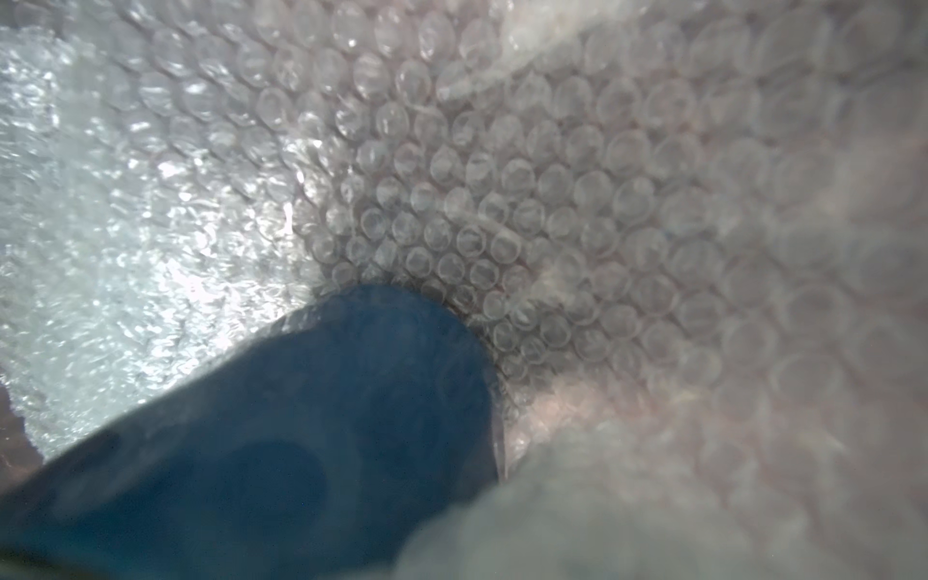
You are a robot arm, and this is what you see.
Prompt: How far ahead along the tool axis is the bubble wrap at (643, 178) from the TCP? Measure in cm. Leave out the unit.
Response: 2.8

Prompt: What horizontal-and-vertical displacement aligns the gripper with the bubble wrap at (643, 178)? Measure in cm.
Response: right by 4.9, up by 7.3

